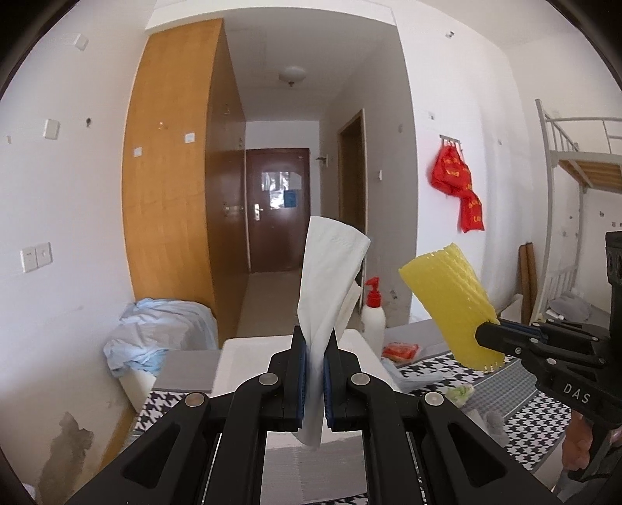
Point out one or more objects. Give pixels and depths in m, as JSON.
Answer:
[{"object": "white tissue", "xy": [331, 272], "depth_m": 0.119}]

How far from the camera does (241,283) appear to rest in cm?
266.0

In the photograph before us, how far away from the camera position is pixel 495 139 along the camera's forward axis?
1.328 metres

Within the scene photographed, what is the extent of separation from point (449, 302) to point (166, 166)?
1.480 m

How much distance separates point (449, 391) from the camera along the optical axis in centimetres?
31.7

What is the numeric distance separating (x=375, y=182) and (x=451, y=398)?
1862 mm

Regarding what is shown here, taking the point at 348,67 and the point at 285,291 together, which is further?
the point at 285,291

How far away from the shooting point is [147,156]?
105.7 cm

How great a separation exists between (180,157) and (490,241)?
2.278m

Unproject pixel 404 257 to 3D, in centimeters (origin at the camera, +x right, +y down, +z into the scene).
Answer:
(63.2, -8.8, 155.9)

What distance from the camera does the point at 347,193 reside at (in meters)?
2.736

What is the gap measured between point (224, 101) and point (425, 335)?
206.8 centimetres

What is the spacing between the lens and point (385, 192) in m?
1.737

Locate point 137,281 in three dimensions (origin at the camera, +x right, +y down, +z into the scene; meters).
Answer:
(-1.121, 0.070, 1.237)

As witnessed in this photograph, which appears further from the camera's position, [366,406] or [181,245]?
[181,245]

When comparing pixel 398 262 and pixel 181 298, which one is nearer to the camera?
pixel 181 298

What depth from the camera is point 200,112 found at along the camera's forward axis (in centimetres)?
105.9

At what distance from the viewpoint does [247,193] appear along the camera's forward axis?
3.566 metres
